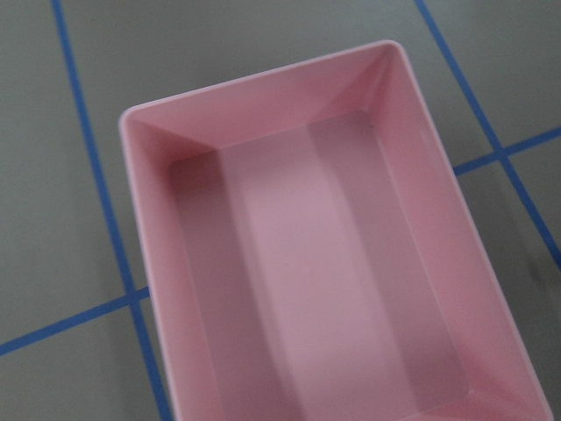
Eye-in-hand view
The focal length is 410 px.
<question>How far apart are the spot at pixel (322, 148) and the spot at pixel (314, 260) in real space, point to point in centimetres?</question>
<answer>They're about 11.8 centimeters apart.</answer>
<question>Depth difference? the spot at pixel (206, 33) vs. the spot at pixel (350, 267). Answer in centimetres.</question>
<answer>It's 7.0 centimeters deeper.</answer>
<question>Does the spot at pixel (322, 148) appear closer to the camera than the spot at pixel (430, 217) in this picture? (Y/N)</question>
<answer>N</answer>
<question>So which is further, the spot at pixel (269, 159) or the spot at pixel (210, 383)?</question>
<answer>That would be the spot at pixel (269, 159).</answer>
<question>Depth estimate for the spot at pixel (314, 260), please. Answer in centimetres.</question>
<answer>I'd estimate 39.9 centimeters.</answer>
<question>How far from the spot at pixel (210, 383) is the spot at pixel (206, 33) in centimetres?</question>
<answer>Best guess: 37.4 centimeters.</answer>
